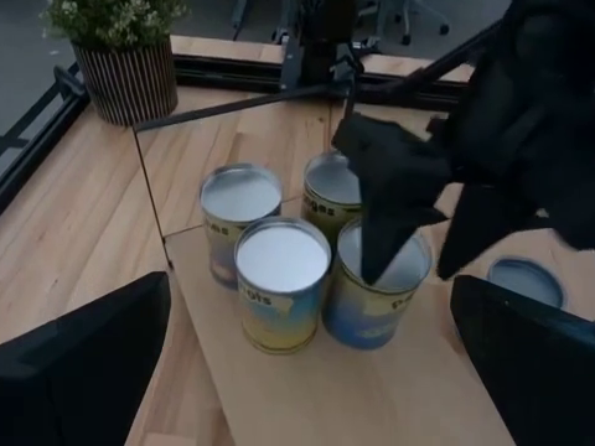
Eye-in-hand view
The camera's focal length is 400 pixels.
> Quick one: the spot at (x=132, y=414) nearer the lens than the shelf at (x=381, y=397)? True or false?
true
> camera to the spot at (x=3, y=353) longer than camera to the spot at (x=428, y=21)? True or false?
false
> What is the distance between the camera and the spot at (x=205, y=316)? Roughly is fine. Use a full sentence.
From the lens, the spot at (x=205, y=316) is about 35 centimeters away.
